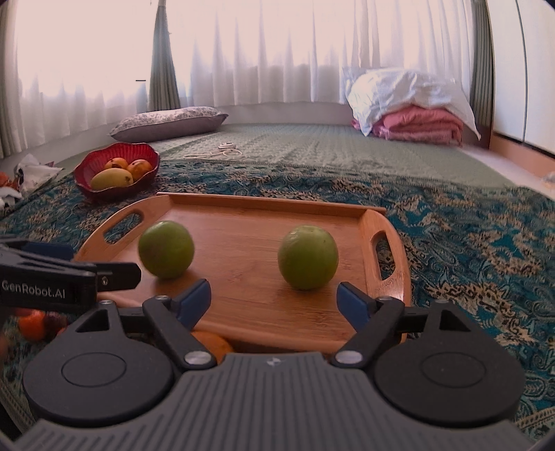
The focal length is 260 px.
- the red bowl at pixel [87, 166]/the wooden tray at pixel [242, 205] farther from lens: The red bowl
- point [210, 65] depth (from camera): 1522 mm
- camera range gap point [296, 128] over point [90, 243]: 1148 mm
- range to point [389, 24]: 1169 mm
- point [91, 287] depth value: 93 mm
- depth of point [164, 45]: 1352 mm
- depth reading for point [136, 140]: 1233 mm
